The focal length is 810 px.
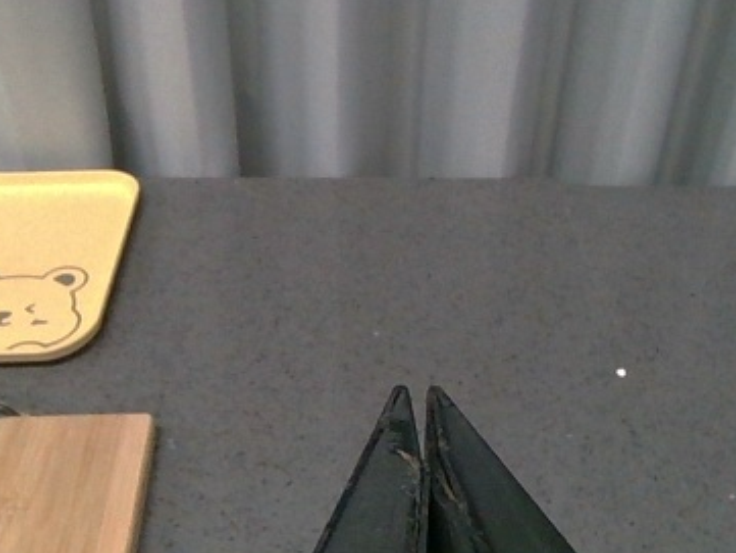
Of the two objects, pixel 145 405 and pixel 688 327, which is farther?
pixel 688 327

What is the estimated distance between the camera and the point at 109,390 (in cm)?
47.8

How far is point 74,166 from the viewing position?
68.4 cm

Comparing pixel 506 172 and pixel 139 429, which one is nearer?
pixel 139 429

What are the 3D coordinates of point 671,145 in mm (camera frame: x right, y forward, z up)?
(264, 713, 114)

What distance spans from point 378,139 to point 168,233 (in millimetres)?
210

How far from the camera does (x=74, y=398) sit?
47.2 centimetres

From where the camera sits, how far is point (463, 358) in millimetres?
510

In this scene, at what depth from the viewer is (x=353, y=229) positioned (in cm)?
63.1

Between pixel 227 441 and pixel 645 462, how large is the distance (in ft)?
0.738

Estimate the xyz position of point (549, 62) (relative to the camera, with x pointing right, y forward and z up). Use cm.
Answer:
(15.1, 67.5, 17.9)

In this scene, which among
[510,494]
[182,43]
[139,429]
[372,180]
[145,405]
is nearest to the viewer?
[510,494]

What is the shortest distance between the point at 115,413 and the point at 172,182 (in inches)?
10.84

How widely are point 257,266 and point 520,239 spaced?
0.200m

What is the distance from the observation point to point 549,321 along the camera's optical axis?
54.1 centimetres

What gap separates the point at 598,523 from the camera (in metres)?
0.413

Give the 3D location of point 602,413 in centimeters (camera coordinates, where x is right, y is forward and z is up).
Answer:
(13.3, 47.4, -7.7)

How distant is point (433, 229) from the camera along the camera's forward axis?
24.92 inches

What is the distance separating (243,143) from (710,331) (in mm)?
410

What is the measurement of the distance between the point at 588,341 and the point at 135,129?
414 millimetres

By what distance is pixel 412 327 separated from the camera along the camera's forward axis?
53.3 cm

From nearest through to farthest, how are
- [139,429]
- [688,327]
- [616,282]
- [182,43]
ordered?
1. [139,429]
2. [688,327]
3. [616,282]
4. [182,43]

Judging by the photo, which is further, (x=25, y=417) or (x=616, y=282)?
(x=616, y=282)
